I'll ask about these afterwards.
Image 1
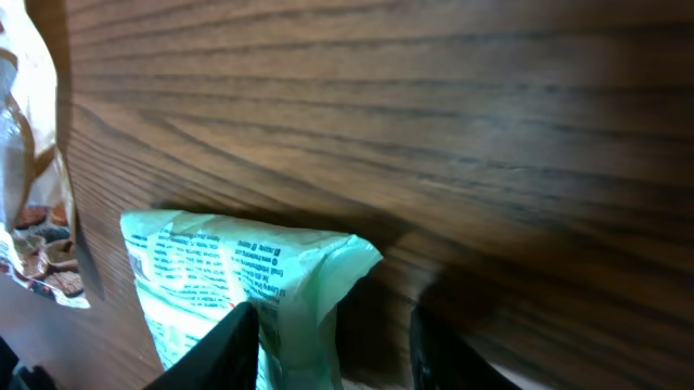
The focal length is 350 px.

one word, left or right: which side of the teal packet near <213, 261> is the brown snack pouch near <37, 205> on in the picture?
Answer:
left
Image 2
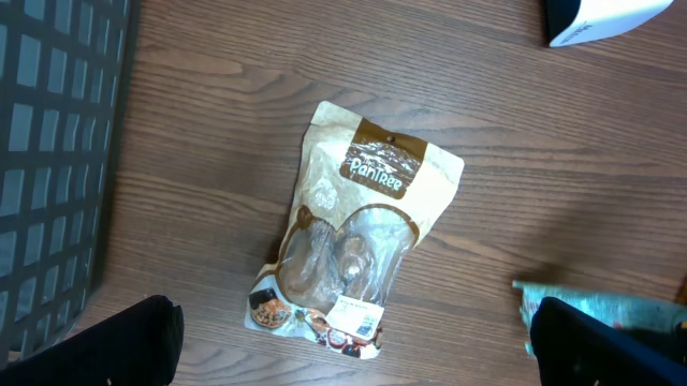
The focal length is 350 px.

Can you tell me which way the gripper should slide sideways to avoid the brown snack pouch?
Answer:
left
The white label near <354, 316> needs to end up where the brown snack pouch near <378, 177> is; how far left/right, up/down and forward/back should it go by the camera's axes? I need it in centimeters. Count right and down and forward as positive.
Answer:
(2, -13, 1)
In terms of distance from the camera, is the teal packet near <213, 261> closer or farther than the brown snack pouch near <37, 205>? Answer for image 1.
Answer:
closer
